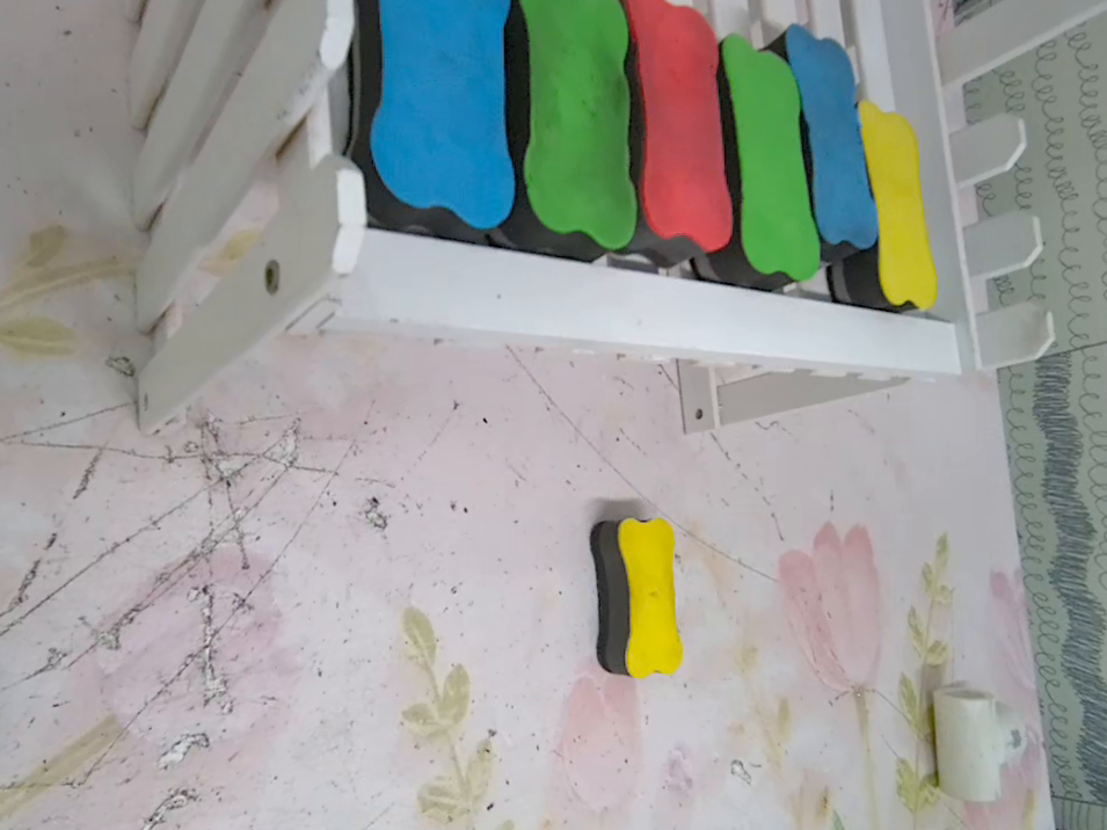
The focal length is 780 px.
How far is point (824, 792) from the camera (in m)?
0.460
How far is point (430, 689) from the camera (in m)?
0.331
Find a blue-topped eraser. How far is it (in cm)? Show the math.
Pixel: (818, 57)
Endpoints: (810, 33), (858, 249)
Apparent size = √((858 − 810)² + (249 − 33)²) = 221 px
True size ≈ 7.1 cm
Distance = focal length × true size / apparent size = 780 × 7.1 / 221 = 25.1 cm
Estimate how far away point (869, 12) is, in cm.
33.0
